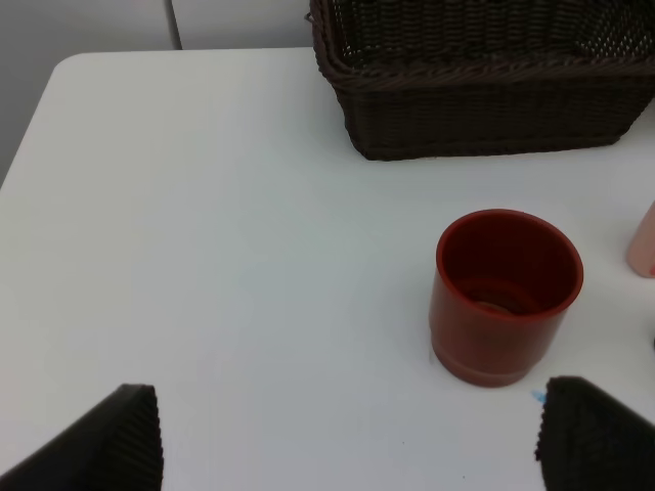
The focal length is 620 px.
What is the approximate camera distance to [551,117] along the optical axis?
20.87 inches

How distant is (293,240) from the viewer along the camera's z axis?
19.51 inches

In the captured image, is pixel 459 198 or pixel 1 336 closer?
pixel 1 336

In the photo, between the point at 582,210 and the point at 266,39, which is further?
the point at 266,39

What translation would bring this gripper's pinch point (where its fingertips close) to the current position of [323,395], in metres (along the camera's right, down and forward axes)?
(-0.010, 0.067, 0.288)

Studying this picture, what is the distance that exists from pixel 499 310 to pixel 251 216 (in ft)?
0.692

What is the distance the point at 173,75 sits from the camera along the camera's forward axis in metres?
0.634

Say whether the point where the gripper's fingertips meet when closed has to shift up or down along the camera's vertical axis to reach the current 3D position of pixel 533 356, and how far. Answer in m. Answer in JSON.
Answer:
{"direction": "down", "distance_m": 0.037}

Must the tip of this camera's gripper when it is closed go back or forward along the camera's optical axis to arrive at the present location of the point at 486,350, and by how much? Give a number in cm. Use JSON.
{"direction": "forward", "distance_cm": 25.3}

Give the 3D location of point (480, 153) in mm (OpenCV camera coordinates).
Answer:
(134, -87, 565)

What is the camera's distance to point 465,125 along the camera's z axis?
1.734 feet

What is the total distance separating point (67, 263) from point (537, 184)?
0.393 meters

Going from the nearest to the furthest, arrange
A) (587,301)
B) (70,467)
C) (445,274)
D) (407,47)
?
(70,467) → (445,274) → (587,301) → (407,47)

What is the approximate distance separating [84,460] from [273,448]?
312mm

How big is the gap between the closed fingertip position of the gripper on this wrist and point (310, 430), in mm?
286

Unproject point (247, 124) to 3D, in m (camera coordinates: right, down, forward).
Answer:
(-0.082, -0.119, 0.589)

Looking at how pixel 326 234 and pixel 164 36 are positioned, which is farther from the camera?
pixel 164 36

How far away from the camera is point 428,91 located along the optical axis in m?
0.484

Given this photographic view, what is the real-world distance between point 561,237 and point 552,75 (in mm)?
158

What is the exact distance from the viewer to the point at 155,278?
0.468 m

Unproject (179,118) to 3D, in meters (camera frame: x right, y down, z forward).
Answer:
(-0.146, -0.125, 0.592)

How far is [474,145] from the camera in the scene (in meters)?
0.554

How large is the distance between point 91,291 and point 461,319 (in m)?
0.269

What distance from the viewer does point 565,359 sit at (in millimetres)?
435

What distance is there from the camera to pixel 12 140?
811 millimetres

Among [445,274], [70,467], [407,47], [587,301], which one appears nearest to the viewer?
[70,467]

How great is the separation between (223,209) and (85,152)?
0.474ft
